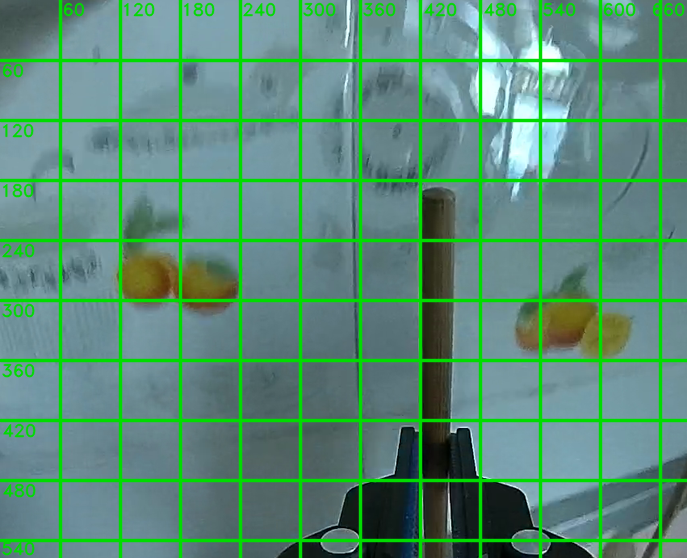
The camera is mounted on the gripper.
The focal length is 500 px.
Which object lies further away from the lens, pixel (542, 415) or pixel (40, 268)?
pixel (542, 415)
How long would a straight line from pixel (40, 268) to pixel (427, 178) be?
8.4 inches
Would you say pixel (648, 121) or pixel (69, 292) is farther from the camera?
pixel (648, 121)
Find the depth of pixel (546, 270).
11.3 inches
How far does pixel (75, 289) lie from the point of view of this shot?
9.3 inches
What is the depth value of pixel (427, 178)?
10.2 inches
